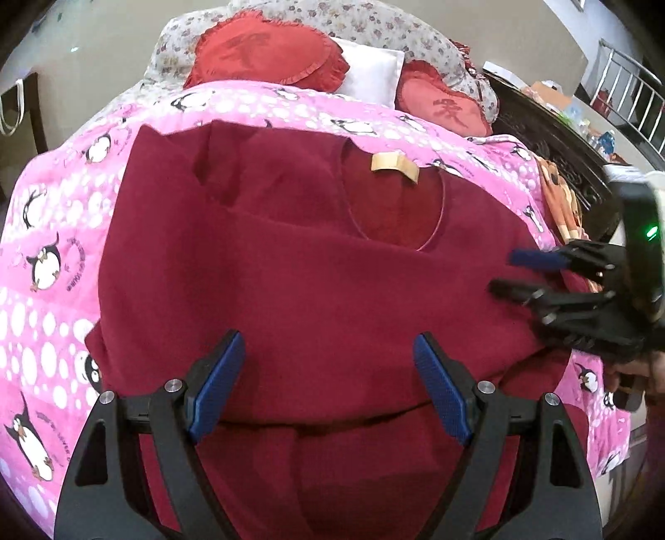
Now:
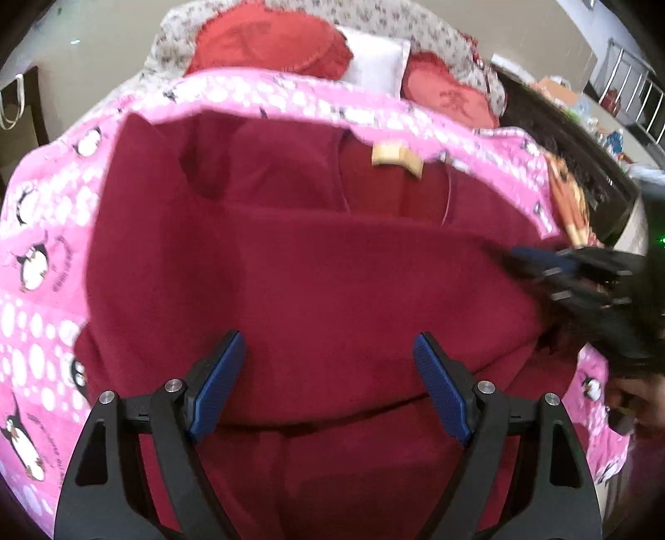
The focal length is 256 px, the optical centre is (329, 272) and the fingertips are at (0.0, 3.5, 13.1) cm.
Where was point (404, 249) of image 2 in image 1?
[403, 254]
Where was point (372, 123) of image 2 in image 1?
[370, 132]
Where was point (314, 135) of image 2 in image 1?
[318, 145]
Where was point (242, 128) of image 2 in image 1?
[252, 139]
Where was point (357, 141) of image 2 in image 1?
[357, 150]
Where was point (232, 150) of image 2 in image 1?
[241, 159]
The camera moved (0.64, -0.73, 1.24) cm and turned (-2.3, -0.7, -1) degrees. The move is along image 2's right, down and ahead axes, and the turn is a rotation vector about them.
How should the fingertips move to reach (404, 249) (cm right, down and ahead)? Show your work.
Match in image 1: (403, 254)
Lens distortion: small
Without the rotation = (403, 254) rotated by (2.3, 0.7, 1) degrees = (407, 245)
Disparity in y = 245 - 249 = -4 px, too small to triangulate
Estimated depth ≈ 15.4 cm
Right of the camera ≈ 4.7 cm
Down from the camera ≈ -1.4 cm
From the fingertips = (right, down, depth) - fingertips = (4.7, -1.4, 15.4) - (0.0, 3.5, 13.1) = (4.7, -4.9, 2.3) cm
Between the fingers? no
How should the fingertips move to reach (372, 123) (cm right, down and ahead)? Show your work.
Match in image 1: (370, 132)
Lens distortion: too large to triangulate
Estimated depth ≈ 23.4 cm
Right of the camera ≈ 4.5 cm
Down from the camera ≈ -15.7 cm
From the fingertips = (right, down, depth) - fingertips = (4.5, -15.7, 23.4) - (0.0, 3.5, 13.1) = (4.5, -19.2, 10.3) cm
Between the fingers? no
